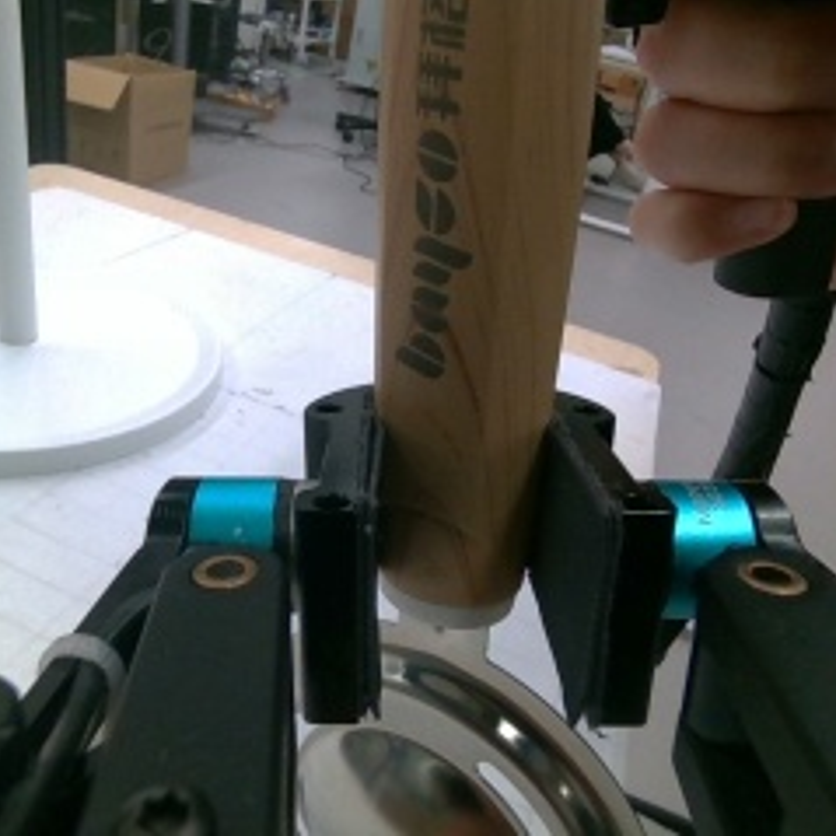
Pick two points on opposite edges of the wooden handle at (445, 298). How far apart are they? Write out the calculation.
Real size ≈ 2.1 cm
Edges: (378, 296), (563, 302)
Size in the image = √((563 − 378)² + (302 − 296)²) = 185 px
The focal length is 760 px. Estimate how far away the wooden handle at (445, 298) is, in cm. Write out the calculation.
Distance = focal length × real size ÷ size in the image = 760 × 2.1 ÷ 185 = 8.6 cm
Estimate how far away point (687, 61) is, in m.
0.142
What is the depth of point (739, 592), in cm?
6.8
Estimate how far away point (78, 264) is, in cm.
50.6
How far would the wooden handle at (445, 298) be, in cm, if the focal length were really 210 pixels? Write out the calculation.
Distance = focal length × real size ÷ size in the image = 210 × 2.1 ÷ 185 = 2.4 cm
